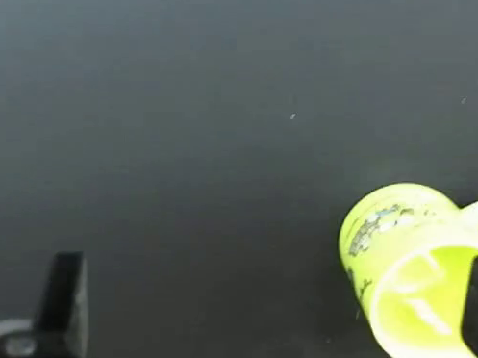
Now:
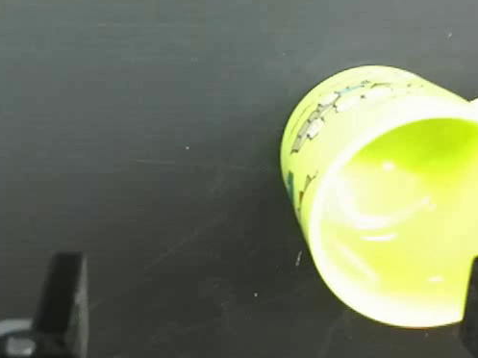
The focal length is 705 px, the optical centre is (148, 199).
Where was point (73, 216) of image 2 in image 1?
[195, 297]
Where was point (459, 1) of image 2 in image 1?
[456, 138]
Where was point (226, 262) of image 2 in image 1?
[305, 320]
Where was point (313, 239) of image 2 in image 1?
[372, 320]
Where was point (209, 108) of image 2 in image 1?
[287, 219]
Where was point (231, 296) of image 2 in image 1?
[310, 343]
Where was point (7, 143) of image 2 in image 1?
[147, 253]
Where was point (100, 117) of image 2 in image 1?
[212, 231]
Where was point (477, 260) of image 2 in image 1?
on the gripper
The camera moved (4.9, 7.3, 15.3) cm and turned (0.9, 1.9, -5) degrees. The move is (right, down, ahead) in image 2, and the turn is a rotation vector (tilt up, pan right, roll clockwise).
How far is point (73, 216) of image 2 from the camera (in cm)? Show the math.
In image 1: (195, 297)
Lens distortion: small
With the camera's turn undone = (195, 297) rotated by (-0.9, -1.9, 5) degrees = (162, 311)
Parallax in y = 311 - 216 = 95 px
Pixels from centre = 311 - 199 = 112 px
Depth = (focal length × move down - pixels from centre × move ahead) / parallax = (705 × 7.3 - 112 × 15.3) / 95 = (5146.5 - 1713.6) / 95 = 3432.9 / 95 = 36.1 cm
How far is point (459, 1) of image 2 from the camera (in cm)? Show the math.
In image 1: (456, 138)
Lens distortion: small
With the camera's turn undone = (456, 138) rotated by (-0.9, -1.9, 5) degrees = (432, 176)
Parallax in y = 176 - 1 = 175 px
Pixels from centre = 176 - 199 = -23 px
Depth = (focal length × move down - pixels from centre × move ahead) / parallax = (705 × 7.3 - (-23) × 15.3) / 175 = (5146.5 - (-351.9)) / 175 = 5498.4 / 175 = 31.4 cm
